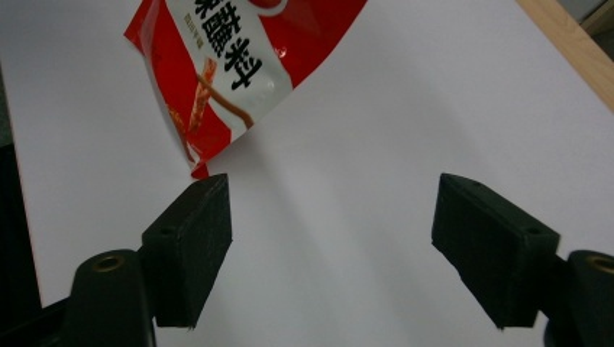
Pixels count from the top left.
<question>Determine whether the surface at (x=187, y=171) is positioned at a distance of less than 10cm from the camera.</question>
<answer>No.</answer>
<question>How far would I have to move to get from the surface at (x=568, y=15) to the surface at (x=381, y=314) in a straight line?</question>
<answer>The distance is about 42.9cm.</answer>
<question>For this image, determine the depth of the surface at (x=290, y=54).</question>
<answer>The surface at (x=290, y=54) sits about 16.3cm away.</answer>
